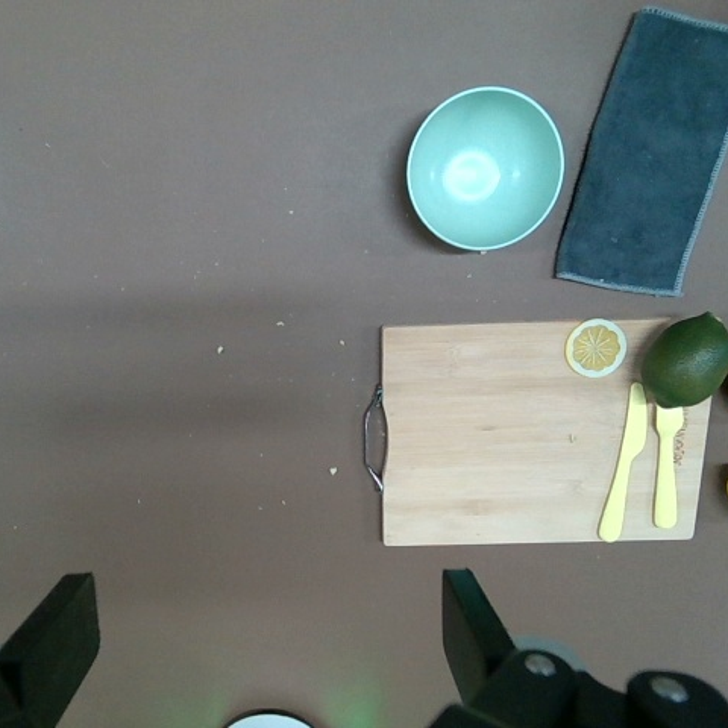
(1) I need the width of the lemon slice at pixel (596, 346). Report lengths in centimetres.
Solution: 5.9
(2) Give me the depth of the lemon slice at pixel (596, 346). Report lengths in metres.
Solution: 0.566
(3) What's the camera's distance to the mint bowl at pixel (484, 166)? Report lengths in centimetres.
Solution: 53.3
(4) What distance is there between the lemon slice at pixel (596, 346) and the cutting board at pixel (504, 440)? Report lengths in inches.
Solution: 5.0
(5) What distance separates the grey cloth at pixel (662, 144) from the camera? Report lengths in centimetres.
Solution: 53.2
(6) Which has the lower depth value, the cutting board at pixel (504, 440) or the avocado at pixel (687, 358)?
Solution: avocado
